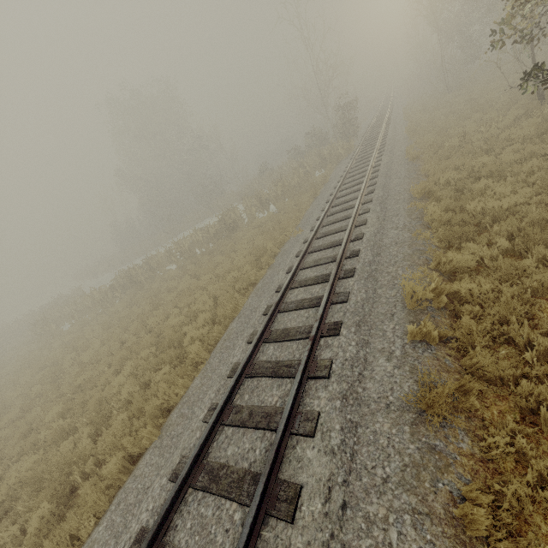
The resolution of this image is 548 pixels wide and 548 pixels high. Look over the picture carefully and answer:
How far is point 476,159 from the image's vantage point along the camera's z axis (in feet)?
33.6

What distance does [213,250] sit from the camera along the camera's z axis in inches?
715

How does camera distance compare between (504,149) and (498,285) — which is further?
(504,149)

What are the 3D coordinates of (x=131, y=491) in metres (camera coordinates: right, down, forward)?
(-2.67, 4.07, 5.14)

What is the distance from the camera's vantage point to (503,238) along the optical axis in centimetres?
611

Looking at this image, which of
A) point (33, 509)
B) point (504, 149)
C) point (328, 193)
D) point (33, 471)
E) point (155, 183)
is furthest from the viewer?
point (155, 183)

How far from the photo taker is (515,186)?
24.4 ft

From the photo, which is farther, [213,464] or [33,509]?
[33,509]

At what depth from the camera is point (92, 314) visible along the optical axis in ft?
63.4

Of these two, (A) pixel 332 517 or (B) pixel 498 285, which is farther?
(B) pixel 498 285

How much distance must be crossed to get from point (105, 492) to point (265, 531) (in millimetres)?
3959

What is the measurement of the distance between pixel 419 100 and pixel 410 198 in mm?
25704

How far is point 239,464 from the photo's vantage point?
14.3 ft

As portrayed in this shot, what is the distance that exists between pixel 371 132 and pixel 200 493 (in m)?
29.0

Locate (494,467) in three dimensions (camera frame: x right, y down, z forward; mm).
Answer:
(2722, 2394, 3383)

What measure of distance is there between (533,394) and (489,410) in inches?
23.1

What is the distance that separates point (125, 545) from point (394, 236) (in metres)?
8.82

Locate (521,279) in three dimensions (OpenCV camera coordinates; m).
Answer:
(4.61, 0.10, 5.11)

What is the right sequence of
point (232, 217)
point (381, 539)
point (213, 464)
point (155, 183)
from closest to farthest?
1. point (381, 539)
2. point (213, 464)
3. point (232, 217)
4. point (155, 183)

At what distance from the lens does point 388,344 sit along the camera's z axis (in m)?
5.05

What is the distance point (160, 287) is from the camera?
59.3 ft

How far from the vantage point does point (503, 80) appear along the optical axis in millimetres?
18047
